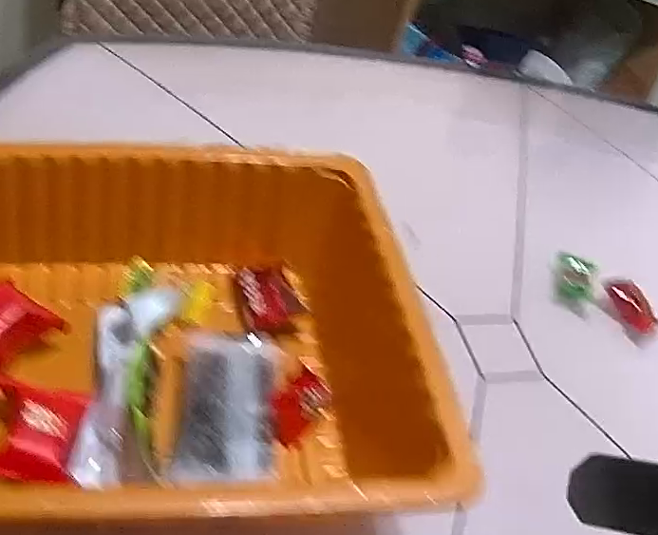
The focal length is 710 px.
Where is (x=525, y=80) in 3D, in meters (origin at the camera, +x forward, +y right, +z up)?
(0.753, 0.221, 0.212)

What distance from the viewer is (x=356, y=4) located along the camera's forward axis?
129.0 centimetres

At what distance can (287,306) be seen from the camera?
377 mm

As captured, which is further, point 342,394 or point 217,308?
point 217,308

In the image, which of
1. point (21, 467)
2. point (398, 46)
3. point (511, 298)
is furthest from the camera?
point (398, 46)

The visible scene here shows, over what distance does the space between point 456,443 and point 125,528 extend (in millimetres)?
143

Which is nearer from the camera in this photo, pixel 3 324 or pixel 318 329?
pixel 3 324

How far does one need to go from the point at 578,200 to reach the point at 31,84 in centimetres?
46.0

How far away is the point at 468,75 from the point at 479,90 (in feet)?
0.105

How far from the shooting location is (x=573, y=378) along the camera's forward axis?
1.379 ft

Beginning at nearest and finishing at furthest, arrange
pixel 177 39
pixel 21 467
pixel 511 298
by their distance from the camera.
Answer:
pixel 21 467 < pixel 511 298 < pixel 177 39

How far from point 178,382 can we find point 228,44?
0.406 m

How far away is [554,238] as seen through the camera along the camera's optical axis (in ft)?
1.737

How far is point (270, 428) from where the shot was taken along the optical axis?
0.305 m

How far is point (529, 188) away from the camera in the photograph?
0.574 m

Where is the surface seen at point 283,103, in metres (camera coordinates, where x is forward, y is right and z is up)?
(0.572, -0.035, 0.136)

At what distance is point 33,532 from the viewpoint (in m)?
0.264

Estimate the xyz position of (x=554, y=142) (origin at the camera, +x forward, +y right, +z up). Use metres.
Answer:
(0.658, 0.218, 0.125)

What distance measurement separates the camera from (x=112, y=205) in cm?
36.8

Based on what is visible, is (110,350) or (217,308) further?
(217,308)

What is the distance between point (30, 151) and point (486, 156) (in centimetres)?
38.2

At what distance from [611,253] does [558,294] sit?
0.316ft

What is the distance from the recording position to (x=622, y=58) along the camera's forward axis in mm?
1390
